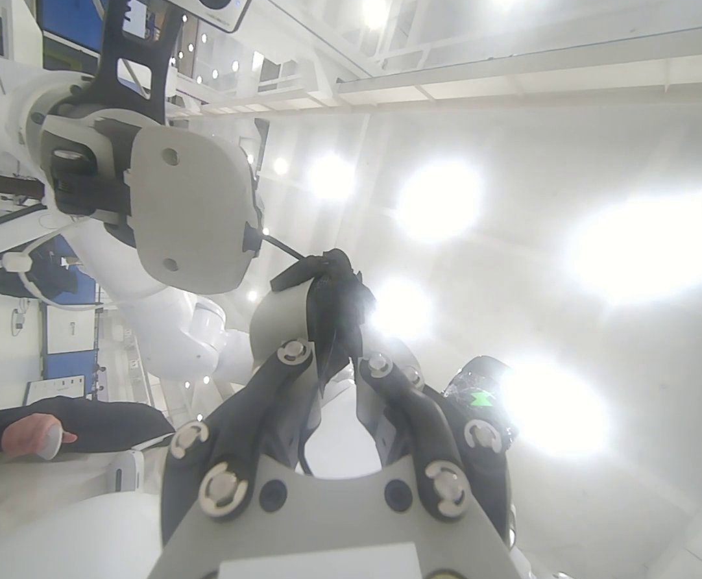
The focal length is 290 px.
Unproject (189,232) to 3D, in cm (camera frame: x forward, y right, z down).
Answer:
(10.4, -5.9, -2.1)

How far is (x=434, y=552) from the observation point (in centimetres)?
5.4

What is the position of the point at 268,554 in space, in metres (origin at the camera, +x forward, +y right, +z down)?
(0.052, -0.015, 0.048)

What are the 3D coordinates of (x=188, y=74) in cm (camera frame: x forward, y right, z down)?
(564.2, -323.5, -424.2)

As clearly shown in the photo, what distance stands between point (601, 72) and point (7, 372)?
8.398 meters

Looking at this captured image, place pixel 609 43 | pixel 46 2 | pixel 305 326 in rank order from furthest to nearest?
pixel 46 2 → pixel 609 43 → pixel 305 326

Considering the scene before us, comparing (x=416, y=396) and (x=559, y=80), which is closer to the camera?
(x=416, y=396)

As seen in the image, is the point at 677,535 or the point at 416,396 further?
the point at 677,535

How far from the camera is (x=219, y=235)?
0.103 metres

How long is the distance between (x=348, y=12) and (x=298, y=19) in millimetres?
919

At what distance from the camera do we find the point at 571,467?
4136 millimetres

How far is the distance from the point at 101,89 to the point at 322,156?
6149 millimetres

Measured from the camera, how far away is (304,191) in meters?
6.002

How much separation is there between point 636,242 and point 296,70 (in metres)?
6.120

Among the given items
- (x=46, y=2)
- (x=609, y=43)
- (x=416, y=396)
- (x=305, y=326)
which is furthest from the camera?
(x=46, y=2)

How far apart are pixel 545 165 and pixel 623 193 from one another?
0.917 m

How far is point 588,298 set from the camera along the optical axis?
3.831 m

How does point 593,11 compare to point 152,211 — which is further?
point 593,11

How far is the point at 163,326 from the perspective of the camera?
0.334 meters

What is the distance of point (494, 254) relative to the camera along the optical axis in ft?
14.110

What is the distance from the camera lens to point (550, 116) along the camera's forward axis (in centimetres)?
395.6

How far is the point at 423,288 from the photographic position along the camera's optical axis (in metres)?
4.813

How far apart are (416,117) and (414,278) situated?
2.666 meters
